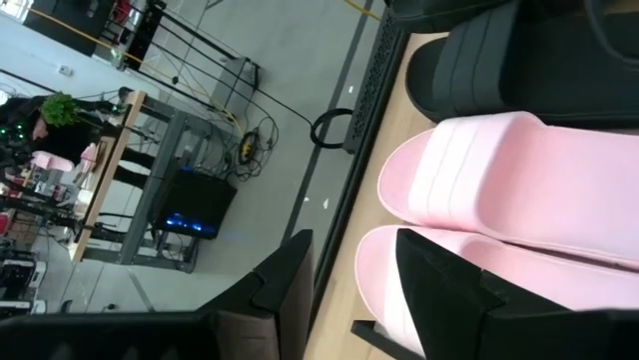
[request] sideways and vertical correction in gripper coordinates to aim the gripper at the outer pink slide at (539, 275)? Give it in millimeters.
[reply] 132 right, then 73 down
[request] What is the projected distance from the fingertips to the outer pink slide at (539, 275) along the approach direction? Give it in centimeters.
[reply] 8.0
